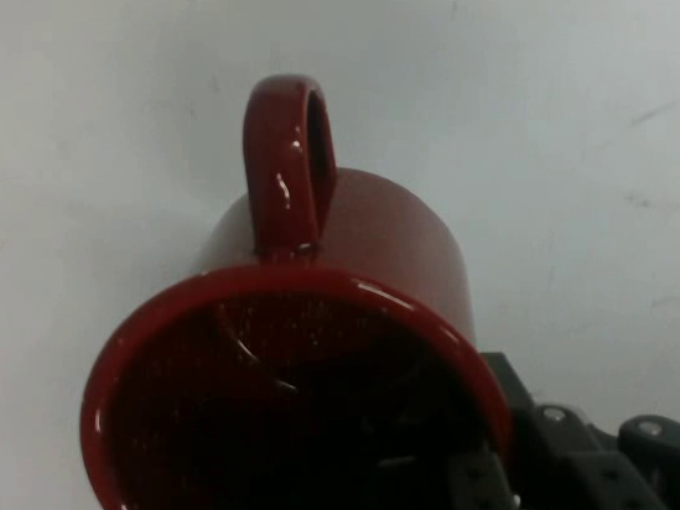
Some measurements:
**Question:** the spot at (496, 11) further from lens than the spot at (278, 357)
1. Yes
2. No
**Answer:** 1

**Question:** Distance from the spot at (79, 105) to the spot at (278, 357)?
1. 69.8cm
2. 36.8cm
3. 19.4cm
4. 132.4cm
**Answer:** 3

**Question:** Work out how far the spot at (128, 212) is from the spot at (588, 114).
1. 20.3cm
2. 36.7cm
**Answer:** 1

